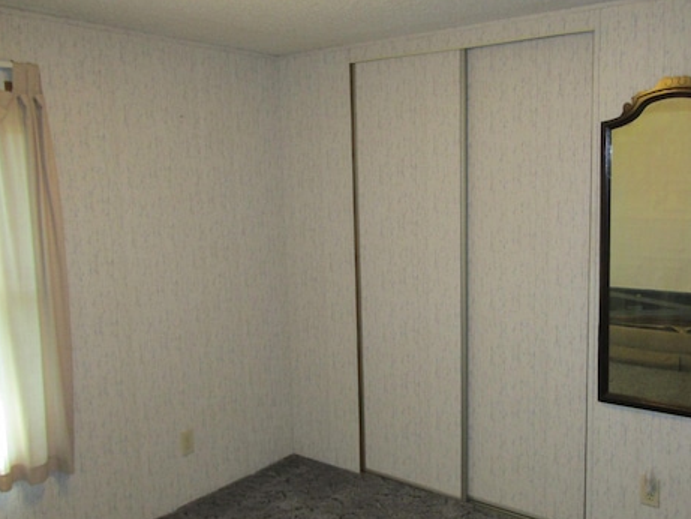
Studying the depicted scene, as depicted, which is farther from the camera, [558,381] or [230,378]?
[230,378]

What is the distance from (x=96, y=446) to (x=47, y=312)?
0.67 meters

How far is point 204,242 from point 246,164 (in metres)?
0.49

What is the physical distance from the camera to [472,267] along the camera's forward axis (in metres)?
3.13

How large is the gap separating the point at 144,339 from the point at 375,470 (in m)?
1.41

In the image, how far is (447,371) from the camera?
3234mm

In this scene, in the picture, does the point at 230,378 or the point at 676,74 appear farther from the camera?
the point at 230,378

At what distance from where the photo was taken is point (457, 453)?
3.24 m

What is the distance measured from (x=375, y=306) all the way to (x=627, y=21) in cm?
178

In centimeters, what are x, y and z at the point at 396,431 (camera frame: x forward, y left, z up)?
(348, -27, -90)

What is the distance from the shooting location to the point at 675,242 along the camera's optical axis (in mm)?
2471

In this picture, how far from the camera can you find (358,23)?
113 inches

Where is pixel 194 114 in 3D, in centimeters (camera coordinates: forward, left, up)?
(329, 73, 70)

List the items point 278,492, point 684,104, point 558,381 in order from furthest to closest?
point 278,492
point 558,381
point 684,104

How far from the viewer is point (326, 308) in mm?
3677

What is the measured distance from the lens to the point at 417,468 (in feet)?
11.2

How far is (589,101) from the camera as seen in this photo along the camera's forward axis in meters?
2.71

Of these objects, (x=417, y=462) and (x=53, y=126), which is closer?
(x=53, y=126)

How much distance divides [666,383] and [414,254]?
1.30m

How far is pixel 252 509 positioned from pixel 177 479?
40 centimetres

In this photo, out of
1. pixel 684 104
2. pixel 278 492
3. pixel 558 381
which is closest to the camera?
pixel 684 104

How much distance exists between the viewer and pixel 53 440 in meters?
2.76

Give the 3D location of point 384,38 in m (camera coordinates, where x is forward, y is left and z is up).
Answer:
(3.20, -0.19, 1.07)
